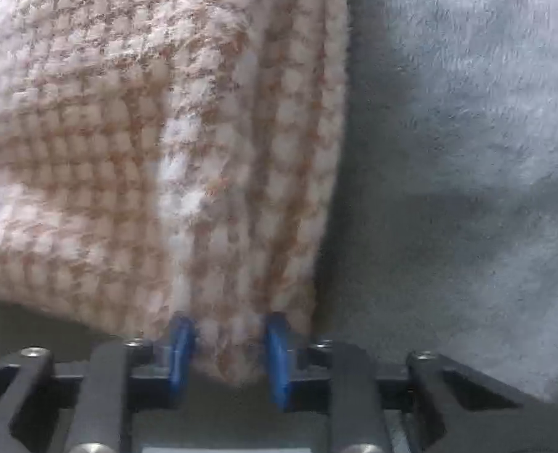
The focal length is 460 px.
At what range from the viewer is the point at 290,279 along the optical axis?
140 mm

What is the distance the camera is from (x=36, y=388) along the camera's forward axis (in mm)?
77

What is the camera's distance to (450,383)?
0.09 m

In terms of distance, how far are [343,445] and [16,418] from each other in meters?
0.06

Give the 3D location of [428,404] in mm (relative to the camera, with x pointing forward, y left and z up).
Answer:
(80, -30, -34)

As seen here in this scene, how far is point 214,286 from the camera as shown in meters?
0.12

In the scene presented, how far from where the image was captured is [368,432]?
2.79 inches

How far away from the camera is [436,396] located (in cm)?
8.1

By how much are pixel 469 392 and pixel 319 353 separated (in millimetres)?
35

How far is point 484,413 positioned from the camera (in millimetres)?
74

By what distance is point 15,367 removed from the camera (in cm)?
8.2

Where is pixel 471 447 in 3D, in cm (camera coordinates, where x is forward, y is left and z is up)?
(6.5, -3.3, -3.6)

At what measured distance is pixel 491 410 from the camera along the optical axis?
7.5cm

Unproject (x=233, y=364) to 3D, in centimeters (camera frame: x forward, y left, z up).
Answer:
(12.6, 1.2, -3.9)
